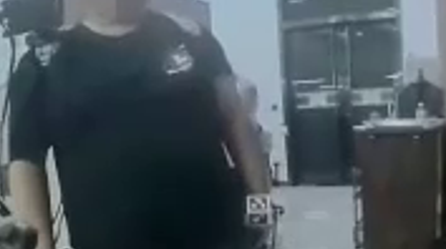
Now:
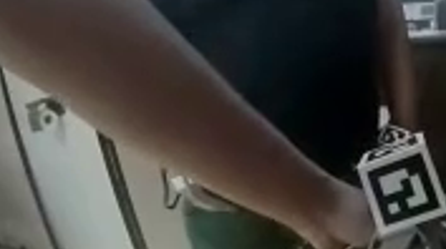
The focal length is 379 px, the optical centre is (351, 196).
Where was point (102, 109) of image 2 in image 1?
moved
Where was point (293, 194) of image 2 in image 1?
moved
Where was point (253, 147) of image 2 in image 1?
moved
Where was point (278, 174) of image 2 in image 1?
moved
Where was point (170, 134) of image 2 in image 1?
moved
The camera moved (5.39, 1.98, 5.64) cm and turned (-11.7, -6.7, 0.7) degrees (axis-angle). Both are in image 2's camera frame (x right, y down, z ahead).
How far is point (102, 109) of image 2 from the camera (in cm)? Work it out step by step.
Same point in image 1: it moved, so can't triangulate
Estimated depth ~ 23.9 cm
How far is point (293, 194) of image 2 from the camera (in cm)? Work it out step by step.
Same point in image 1: it moved, so can't triangulate
Estimated depth ~ 33.3 cm
